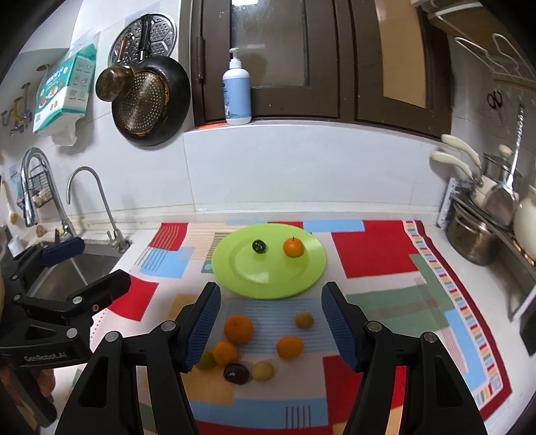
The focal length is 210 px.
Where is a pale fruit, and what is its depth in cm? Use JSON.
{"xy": [262, 370], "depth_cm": 20.4}
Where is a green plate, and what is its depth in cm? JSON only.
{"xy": [241, 274], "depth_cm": 37.1}
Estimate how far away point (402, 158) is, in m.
0.421
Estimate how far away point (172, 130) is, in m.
0.386
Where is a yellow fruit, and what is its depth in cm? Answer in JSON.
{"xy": [304, 320], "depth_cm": 26.8}
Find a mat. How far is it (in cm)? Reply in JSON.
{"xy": [369, 254], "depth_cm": 41.0}
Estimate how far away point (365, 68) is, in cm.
35.6
